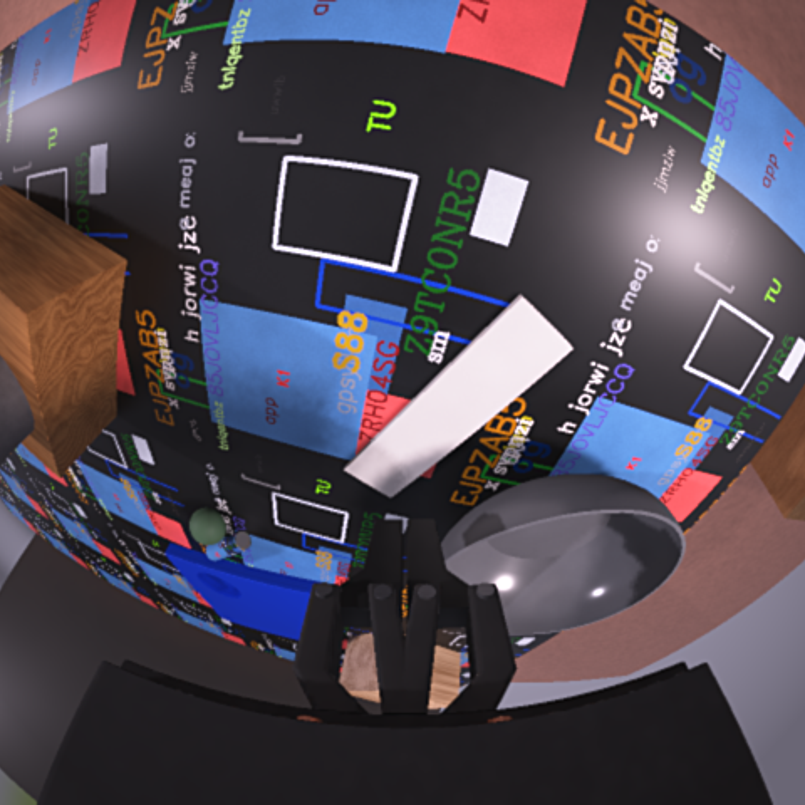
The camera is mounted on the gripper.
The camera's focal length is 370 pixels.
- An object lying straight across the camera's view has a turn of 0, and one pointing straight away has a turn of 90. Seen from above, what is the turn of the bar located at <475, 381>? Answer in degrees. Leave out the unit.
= 52
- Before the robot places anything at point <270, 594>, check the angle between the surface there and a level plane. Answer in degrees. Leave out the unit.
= 1
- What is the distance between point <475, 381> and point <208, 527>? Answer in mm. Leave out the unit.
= 185
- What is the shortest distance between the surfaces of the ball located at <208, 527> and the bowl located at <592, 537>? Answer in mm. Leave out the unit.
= 137
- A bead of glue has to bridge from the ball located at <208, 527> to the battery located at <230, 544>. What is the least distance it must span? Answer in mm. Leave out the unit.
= 6
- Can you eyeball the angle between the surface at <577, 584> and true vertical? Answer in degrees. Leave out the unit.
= 38
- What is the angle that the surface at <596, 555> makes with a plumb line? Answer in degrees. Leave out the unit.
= 51
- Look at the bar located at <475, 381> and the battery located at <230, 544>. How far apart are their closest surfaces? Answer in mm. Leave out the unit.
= 114
